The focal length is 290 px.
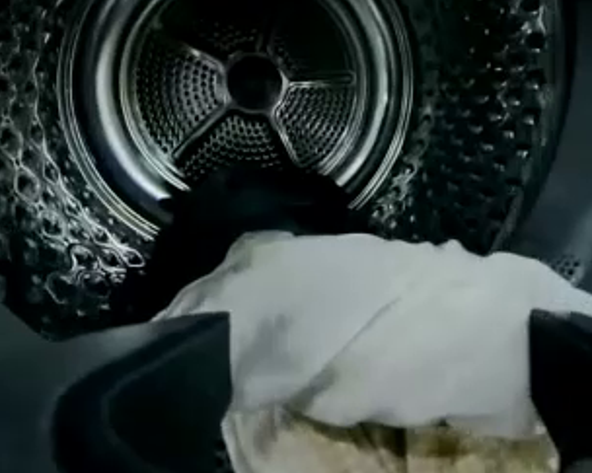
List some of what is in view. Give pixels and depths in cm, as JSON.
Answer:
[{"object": "drum", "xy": [250, 78], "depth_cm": 44.5}]

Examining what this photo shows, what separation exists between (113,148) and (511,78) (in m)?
0.569

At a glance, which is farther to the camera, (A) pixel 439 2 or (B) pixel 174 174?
(B) pixel 174 174

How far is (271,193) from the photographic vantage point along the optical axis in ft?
1.240

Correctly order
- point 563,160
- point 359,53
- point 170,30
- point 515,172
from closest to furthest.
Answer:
1. point 563,160
2. point 515,172
3. point 170,30
4. point 359,53

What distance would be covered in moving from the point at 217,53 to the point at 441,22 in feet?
1.189

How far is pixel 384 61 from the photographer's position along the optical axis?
0.454 metres

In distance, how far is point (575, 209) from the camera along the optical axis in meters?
0.160

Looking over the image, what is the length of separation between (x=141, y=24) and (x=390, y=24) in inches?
16.26

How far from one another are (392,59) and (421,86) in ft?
0.248

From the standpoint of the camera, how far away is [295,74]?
0.459 meters

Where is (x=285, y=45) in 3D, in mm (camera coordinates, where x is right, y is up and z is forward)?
(-33, 312, 433)

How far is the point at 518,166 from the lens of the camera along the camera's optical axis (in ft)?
0.927

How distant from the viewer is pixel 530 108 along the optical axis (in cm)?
25.3

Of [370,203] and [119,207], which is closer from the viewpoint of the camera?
[119,207]

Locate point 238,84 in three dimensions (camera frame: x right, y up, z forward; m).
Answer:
(-0.103, 0.238, 0.445)

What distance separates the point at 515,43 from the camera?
23.8 cm

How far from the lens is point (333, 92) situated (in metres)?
0.487
